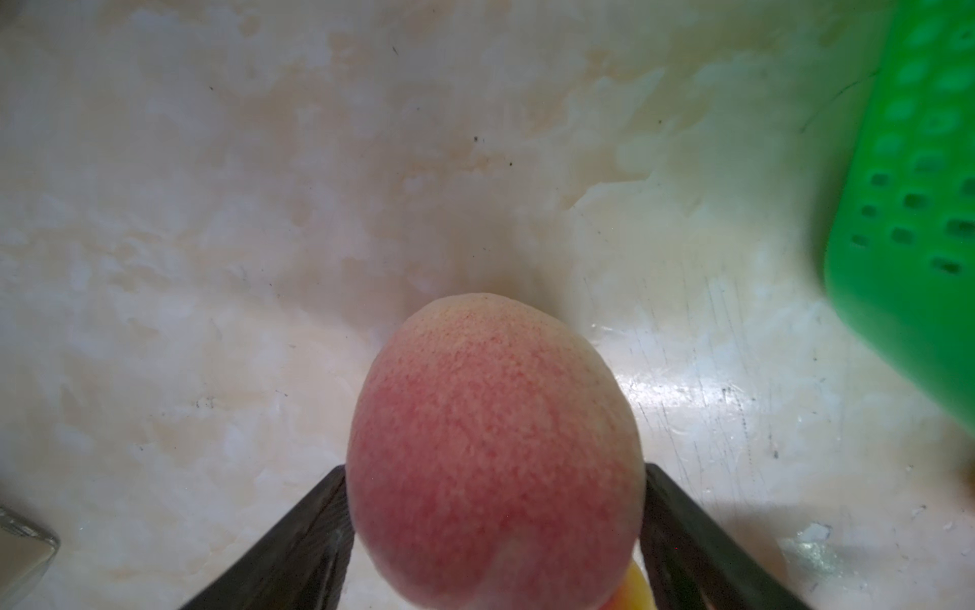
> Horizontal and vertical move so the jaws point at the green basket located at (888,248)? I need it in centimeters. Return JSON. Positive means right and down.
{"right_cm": 9.6, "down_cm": -6.0}
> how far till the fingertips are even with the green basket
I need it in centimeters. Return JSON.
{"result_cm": 1.6}
